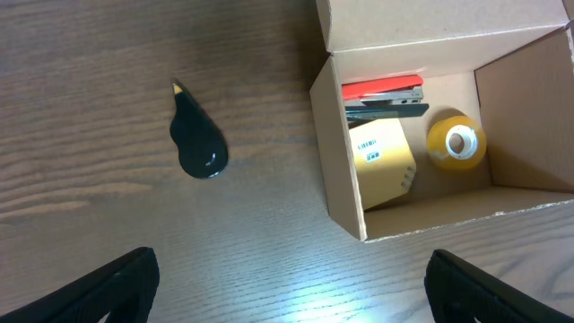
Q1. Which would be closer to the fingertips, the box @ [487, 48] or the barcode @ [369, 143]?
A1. The barcode.

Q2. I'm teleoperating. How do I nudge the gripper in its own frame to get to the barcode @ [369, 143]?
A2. 0.081 m to the right; 0.039 m down; 0.200 m forward.

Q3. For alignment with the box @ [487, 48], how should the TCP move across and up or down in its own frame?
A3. 0.173 m to the right; 0.051 m up.

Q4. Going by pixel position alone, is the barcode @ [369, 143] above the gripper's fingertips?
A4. Yes.

